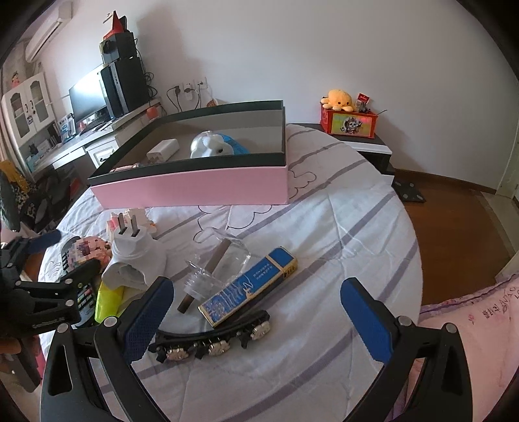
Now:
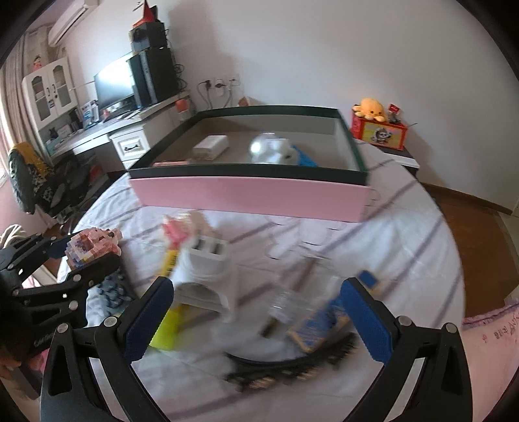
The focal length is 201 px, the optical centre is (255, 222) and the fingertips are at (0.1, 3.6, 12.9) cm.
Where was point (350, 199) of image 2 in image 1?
[272, 181]
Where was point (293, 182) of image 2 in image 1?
[219, 171]
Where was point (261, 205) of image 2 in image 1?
[196, 197]
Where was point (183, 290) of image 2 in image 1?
[121, 273]
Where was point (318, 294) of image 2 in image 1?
[229, 273]
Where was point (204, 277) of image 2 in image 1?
[126, 257]
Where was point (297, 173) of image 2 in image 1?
[223, 162]
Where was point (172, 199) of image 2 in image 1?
[126, 200]
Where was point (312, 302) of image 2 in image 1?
[223, 279]
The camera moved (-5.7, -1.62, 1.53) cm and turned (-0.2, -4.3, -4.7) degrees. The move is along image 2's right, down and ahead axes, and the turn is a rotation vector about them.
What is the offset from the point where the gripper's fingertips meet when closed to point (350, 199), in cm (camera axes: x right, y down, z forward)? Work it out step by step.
In image 1: (272, 181)
Lens distortion: too large to triangulate
Estimated depth ≈ 17.2 cm
Right of the camera ≈ 8.9 cm
Down from the camera ≈ -2.2 cm
Offset = (right, down, depth) − fingertips = (8.9, -2.2, 17.2) − (0.1, 3.6, 12.9) = (8.8, -5.8, 4.3) cm
Is that point where the fingertips would close? no
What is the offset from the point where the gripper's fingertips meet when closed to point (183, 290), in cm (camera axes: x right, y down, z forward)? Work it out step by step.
In image 1: (121, 273)
Lens distortion: too large to triangulate
Estimated depth ≈ 12.9 cm
Right of the camera ≈ -5.0 cm
Down from the camera ≈ 4.8 cm
Offset = (right, down, depth) − fingertips = (-5.0, 4.8, 12.9) − (0.1, 3.6, 12.9) = (-5.1, 1.2, 0.0) cm
Is that point where the fingertips would close? no
